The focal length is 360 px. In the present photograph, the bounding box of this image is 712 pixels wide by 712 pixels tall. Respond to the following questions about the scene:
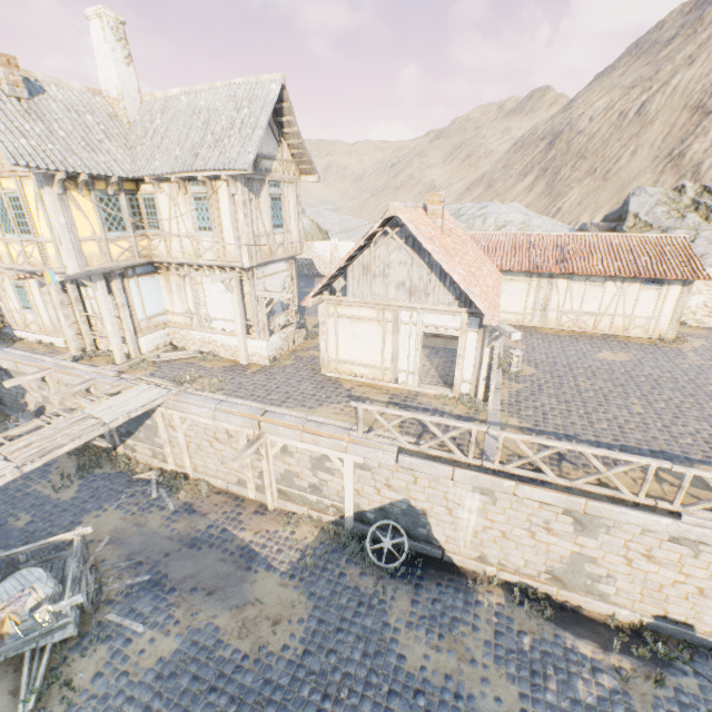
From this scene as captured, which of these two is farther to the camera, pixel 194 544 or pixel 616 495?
pixel 194 544

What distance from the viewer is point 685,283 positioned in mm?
15922

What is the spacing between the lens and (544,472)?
8.69m

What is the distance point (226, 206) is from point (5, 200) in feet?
22.7

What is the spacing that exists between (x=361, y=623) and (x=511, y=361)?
767cm

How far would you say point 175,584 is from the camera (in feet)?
31.2

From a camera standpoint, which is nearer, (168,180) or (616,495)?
(616,495)

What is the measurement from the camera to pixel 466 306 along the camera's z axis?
423 inches

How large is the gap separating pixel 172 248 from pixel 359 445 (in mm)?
10486

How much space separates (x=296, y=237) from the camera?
1545cm

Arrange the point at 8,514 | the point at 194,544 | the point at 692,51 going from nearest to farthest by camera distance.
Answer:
the point at 194,544, the point at 8,514, the point at 692,51

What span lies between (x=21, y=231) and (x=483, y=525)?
1691 cm

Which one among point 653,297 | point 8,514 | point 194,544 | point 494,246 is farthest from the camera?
point 494,246

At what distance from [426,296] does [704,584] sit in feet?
30.4

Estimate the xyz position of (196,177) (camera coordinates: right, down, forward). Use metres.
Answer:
(-5.43, -6.07, 12.10)

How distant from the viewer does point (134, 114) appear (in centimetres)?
1379

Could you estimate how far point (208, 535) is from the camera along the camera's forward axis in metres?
10.9

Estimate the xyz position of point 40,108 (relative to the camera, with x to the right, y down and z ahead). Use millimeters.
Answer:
(-9939, -7801, 11219)

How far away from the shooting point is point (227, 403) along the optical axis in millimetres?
11523

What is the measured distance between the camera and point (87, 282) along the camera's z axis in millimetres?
12656

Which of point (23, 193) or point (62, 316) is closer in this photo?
point (23, 193)

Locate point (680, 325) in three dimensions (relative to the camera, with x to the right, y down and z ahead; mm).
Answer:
(17251, -1627, 18938)

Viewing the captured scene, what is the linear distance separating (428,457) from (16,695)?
1012cm
